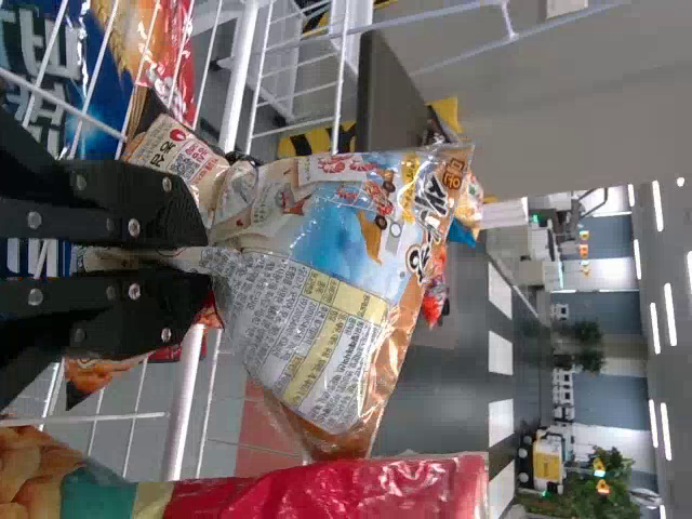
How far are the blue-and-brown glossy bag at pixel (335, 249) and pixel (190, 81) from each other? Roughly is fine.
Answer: Somewhere around 23cm.
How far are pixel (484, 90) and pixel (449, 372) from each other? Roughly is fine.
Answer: Somewhere around 300cm.
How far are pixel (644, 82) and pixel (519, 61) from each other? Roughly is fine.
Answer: Somewhere around 37cm.
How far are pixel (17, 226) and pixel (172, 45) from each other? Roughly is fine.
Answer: Somewhere around 26cm.
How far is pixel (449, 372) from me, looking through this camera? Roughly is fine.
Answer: It's roughly 394cm from the lens.
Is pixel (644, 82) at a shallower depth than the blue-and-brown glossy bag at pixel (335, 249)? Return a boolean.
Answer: False
